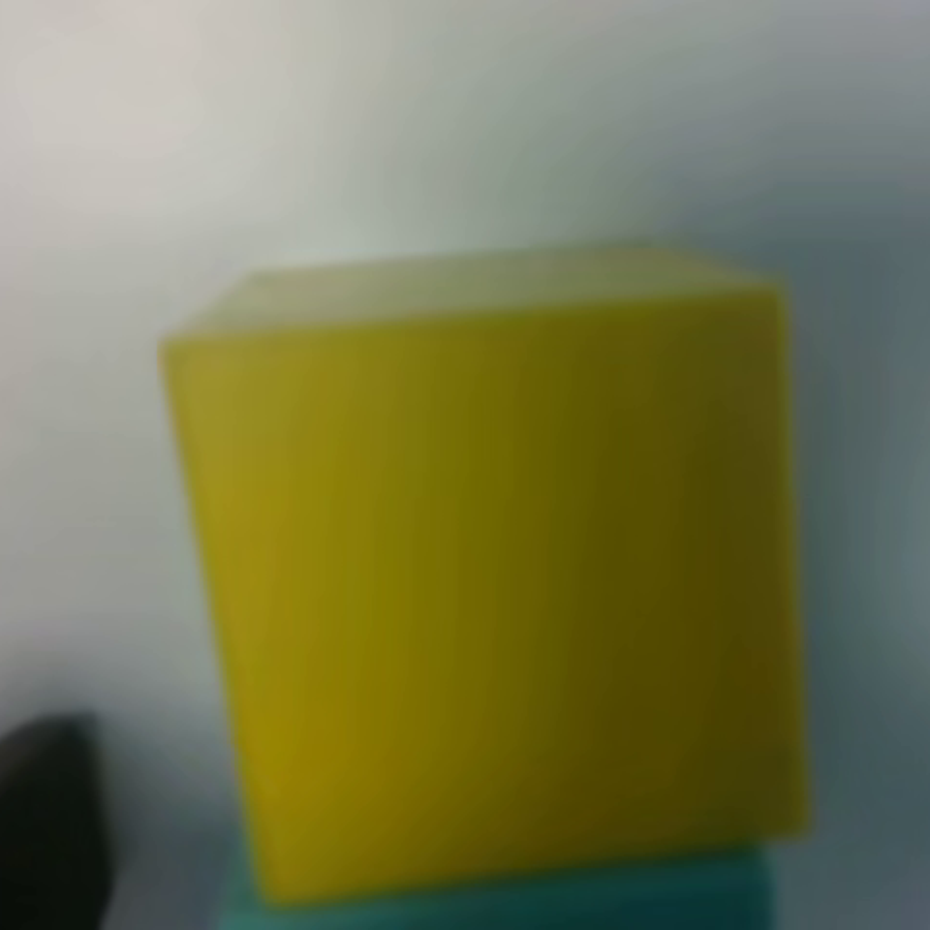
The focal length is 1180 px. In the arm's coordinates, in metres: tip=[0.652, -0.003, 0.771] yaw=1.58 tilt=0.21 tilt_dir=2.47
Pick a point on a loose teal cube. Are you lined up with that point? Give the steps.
Loose teal cube: at (491, 901)
Going straight down, the gripper lands at: (549, 739)
Offset right in the image ≈ -0.011 m
Offset up in the image ≈ 0.005 m (measured parallel to the ground, though from here the point appears below the landing spot)
Image right, in the arm's axes = (cos(yaw), sin(yaw)) = (cos(1.58), sin(1.58)) = (-0.009, 1.000)
Image up, in the arm's axes = (-sin(yaw), cos(yaw)) = (-1.000, -0.009)
Move = offset right · image right + offset up · image up = -0.011 · (-0.009, 1.000) + 0.005 · (-1.000, -0.009) = (-0.005, -0.011) m
Target = tip + move = (0.652, -0.003) + (-0.005, -0.011) = (0.647, -0.014) m
Distance to move = √((-0.005)² + (-0.011)²) = 0.012 m
Lined up (within 0.02 m)? 0.012 < 0.02, so yes
